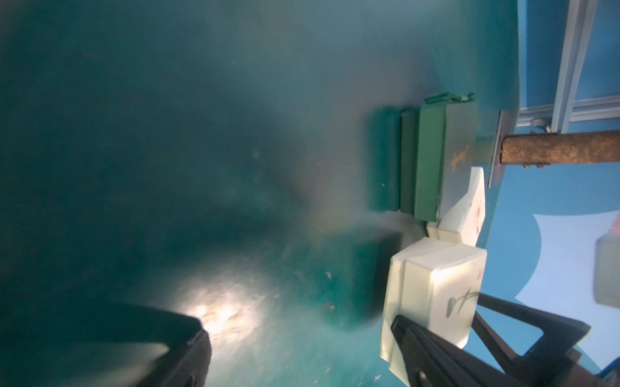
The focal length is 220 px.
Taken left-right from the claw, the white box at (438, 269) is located 9 cm right.
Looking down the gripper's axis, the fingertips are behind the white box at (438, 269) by 5 cm.
